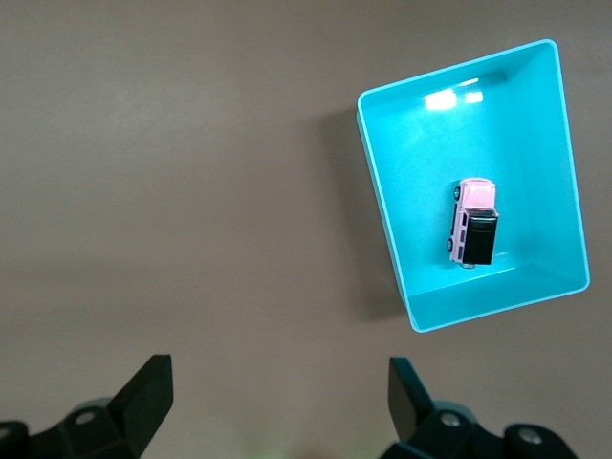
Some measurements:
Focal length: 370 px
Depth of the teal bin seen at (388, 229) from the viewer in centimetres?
48.3 cm.
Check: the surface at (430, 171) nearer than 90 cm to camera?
Yes.
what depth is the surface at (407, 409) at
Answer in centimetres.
12.0 cm.
